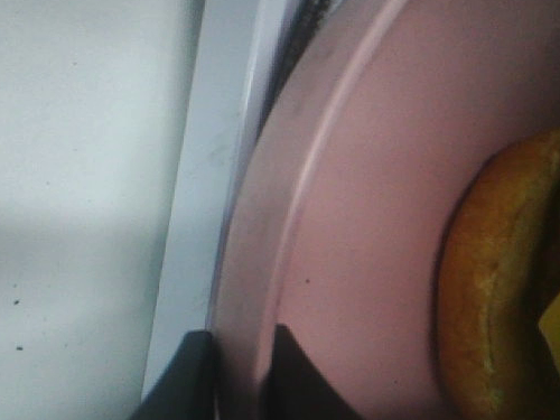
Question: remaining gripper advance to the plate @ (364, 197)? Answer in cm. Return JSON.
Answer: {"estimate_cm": 3.2}

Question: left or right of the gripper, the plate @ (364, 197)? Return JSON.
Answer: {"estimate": "right"}

